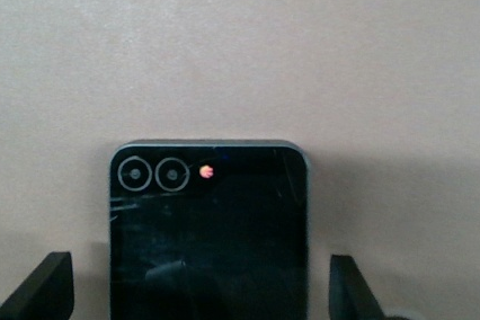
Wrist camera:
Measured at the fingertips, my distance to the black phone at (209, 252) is 1.5 centimeters.
